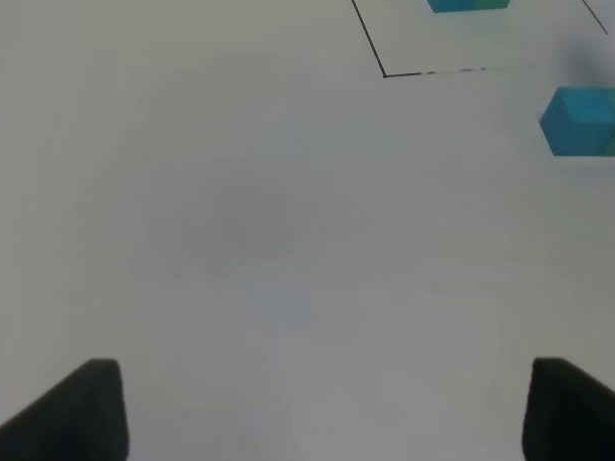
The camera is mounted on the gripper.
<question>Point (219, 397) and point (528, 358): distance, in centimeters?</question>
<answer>19.3 centimeters.</answer>
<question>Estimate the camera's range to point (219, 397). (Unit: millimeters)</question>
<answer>351 millimeters.</answer>
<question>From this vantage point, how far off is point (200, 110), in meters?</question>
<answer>0.496 meters.</answer>
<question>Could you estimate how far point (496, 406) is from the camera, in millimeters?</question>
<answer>363 millimeters.</answer>
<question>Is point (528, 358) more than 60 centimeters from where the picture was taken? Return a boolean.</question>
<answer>False</answer>
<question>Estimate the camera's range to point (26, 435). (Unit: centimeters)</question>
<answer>9.0 centimeters.</answer>
